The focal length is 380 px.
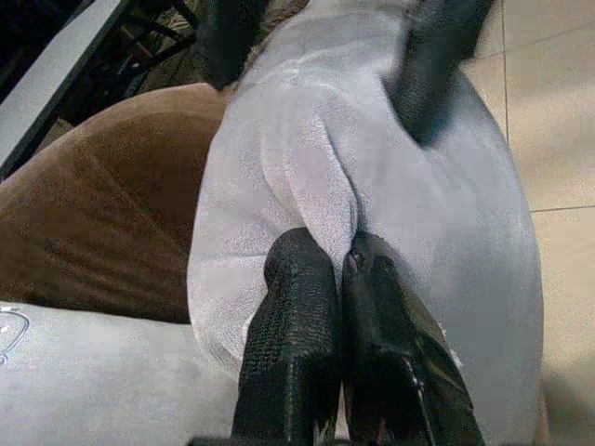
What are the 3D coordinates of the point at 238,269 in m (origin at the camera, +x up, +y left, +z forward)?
(-0.014, 0.018, 0.111)

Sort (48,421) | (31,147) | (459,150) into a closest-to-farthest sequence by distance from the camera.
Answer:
(459,150) → (48,421) → (31,147)

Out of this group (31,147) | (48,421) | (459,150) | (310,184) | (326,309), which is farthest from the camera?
(31,147)

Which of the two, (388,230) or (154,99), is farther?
(154,99)

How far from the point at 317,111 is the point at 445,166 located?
45 millimetres

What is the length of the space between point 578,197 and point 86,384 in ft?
3.046

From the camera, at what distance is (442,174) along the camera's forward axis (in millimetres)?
112

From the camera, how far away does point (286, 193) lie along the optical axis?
4.00 inches

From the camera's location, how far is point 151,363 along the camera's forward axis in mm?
383

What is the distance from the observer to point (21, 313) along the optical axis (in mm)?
401

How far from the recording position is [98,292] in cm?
56.5

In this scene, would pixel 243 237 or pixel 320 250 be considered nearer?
pixel 320 250

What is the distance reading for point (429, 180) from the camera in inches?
4.22

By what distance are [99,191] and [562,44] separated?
114.0 centimetres

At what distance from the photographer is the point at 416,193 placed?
0.336 feet

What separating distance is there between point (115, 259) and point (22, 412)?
0.270 metres

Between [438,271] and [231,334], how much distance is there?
0.192 feet

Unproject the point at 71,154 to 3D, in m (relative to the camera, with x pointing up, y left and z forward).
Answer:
(0.100, 0.335, 0.556)

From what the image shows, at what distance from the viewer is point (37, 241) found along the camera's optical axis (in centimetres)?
54.1

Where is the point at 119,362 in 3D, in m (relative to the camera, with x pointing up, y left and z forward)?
(-0.138, 0.177, 0.373)

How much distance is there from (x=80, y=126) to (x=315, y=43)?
58.2 cm

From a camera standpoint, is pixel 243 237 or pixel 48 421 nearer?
pixel 243 237

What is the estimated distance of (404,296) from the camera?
0.069m
